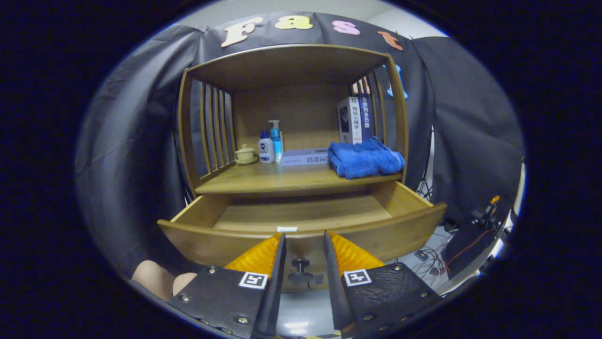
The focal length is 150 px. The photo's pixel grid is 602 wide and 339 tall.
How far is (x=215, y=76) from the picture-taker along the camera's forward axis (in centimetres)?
32.9

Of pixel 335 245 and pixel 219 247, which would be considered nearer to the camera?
pixel 335 245

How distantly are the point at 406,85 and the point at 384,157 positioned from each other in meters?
0.842

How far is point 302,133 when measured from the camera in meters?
0.643

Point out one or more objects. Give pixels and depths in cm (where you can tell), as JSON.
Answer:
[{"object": "small dark drawer knob", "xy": [300, 270]}, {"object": "blue pump bottle", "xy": [276, 139], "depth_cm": 57.1}, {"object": "counter", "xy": [263, 176], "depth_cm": 40.7}, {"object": "flat pale box", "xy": [304, 157], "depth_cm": 50.3}, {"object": "saucer", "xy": [246, 163], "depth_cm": 56.5}, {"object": "wooden cabinet", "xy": [291, 70], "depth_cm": 40.9}]

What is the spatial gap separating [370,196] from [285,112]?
0.509 metres

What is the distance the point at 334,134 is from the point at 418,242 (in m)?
0.579

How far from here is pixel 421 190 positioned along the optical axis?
103.9cm

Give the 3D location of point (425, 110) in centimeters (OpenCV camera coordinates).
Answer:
(84.1, -52.2, 73.8)

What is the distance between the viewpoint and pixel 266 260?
0.088 m

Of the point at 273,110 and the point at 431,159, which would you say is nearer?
the point at 273,110

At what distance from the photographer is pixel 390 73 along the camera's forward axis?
265 millimetres

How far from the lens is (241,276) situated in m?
0.061

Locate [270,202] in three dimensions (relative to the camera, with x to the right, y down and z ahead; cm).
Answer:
(-11.4, 10.1, 48.8)

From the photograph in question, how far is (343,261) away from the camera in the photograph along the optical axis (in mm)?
86

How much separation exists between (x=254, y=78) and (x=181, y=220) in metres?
0.557

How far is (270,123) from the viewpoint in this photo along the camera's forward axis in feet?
1.990

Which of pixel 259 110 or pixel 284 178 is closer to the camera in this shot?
pixel 284 178
